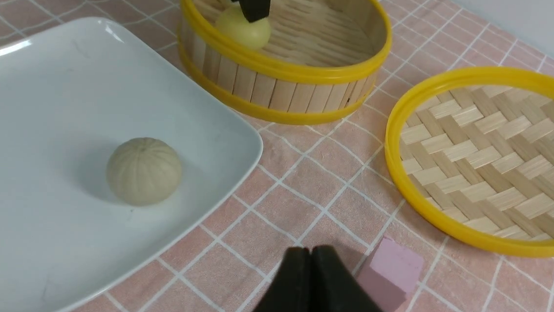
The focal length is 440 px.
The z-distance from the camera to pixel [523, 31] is 0.676 m.
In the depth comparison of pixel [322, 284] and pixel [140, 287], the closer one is pixel [322, 284].
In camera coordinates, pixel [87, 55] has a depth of 0.432 m.
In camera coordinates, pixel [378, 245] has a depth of 0.322 m.
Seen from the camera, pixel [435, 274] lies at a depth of 0.354 m.
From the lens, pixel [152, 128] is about 0.392 m away.
